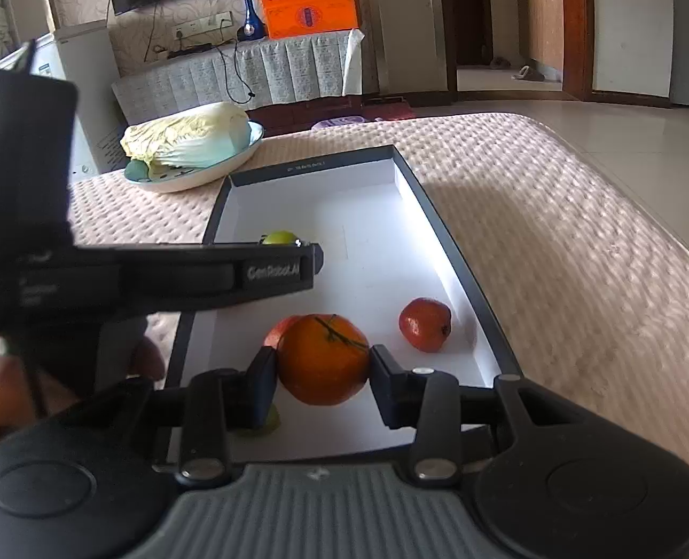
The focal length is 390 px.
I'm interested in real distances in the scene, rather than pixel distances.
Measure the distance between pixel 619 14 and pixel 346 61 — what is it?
190.1 centimetres

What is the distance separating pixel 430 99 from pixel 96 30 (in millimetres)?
1879

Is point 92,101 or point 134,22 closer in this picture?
point 92,101

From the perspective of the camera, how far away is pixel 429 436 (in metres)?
0.07

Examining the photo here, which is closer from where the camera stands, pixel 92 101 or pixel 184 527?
pixel 184 527

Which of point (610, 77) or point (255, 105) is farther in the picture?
point (610, 77)

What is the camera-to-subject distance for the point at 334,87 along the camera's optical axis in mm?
1630

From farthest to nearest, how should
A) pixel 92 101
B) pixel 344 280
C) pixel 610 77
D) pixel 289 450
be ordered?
pixel 610 77 > pixel 92 101 > pixel 344 280 > pixel 289 450

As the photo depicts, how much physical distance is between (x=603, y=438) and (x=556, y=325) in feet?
0.64

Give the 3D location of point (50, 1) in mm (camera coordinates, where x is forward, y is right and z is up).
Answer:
(1394, -1713, 1623)

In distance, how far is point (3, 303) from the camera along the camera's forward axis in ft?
0.25

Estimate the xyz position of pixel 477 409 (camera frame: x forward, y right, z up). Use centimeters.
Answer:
(8.7, 3.2, -3.1)

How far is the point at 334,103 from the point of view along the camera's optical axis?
168.7 cm

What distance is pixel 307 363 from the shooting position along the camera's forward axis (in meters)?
0.13

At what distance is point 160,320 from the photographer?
0.28 m

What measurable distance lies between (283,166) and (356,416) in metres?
0.26

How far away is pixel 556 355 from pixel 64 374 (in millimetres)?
249

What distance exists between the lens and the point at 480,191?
0.37 m

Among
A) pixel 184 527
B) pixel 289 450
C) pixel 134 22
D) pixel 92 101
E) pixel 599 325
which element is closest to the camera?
pixel 184 527

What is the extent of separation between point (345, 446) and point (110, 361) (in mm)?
121

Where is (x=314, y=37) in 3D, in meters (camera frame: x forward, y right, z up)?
(1.461, -0.114, 1.029)

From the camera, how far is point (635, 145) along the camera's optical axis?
62.43 inches

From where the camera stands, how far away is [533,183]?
37.5 cm
